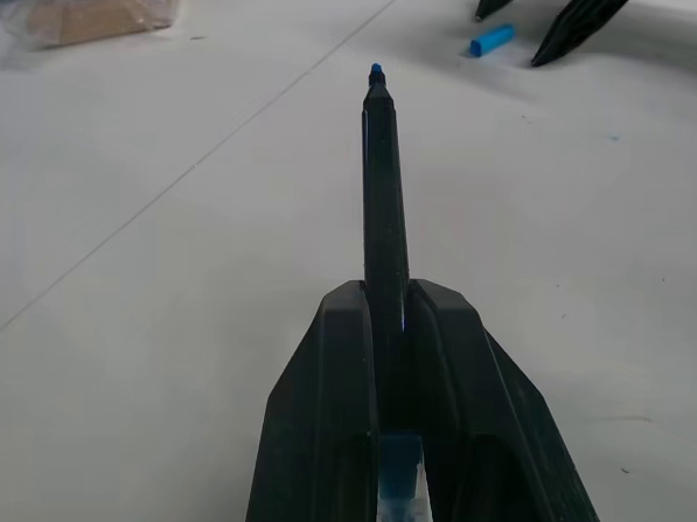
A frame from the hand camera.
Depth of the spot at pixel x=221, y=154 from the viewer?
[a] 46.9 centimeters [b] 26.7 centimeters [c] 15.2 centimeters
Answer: b
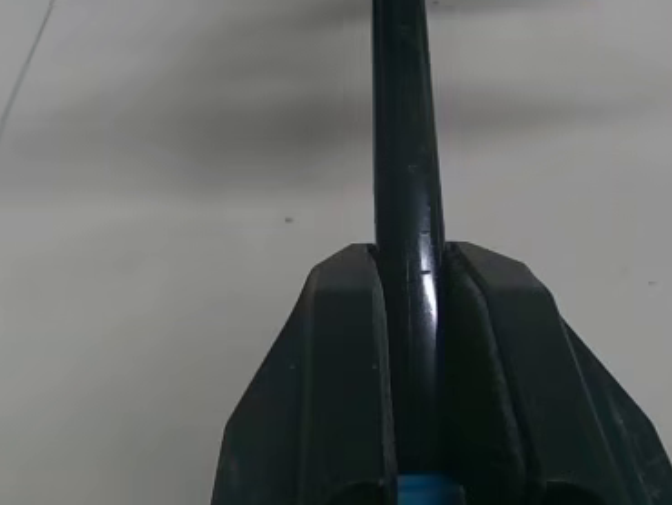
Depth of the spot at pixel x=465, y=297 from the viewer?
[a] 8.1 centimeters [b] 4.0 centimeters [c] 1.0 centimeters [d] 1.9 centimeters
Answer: a
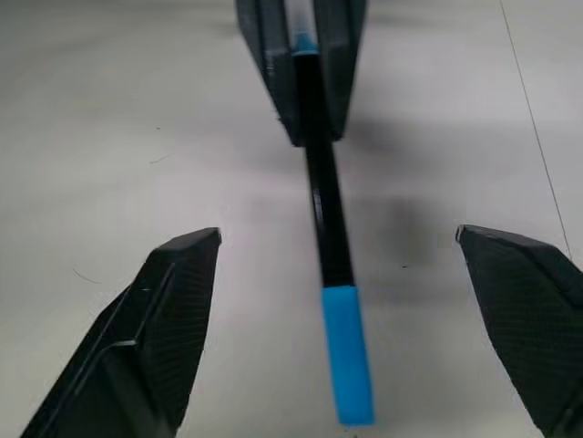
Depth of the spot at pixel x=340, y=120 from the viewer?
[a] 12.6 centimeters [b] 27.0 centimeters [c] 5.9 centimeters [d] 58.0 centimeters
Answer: a
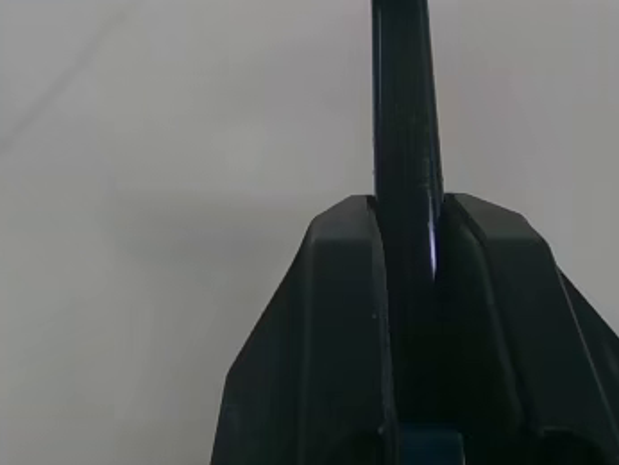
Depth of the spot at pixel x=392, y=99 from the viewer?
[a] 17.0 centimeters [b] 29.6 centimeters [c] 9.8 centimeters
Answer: c
